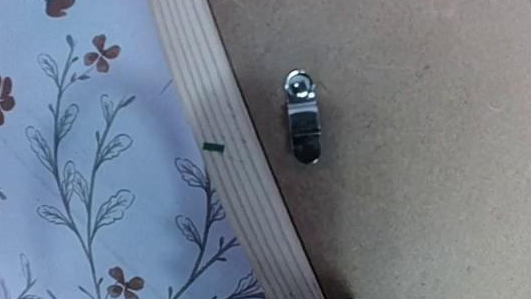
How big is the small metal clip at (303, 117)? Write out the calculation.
True size ≈ 2.6 cm
Opposite edges: (298, 70), (309, 163)
Size in pixels = √((309 − 298)² + (163 − 70)²) = 94 px
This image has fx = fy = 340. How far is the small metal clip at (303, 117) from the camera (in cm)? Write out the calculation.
Distance from the camera = focal length × true size / size in pixels = 340 × 2.6 / 94 = 9.4 cm
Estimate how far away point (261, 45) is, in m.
0.091
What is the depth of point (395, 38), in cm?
9.5
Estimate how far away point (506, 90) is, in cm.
10.1
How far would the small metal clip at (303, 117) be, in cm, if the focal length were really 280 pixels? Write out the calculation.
Distance from the camera = focal length × true size / size in pixels = 280 × 2.6 / 94 = 7.7 cm
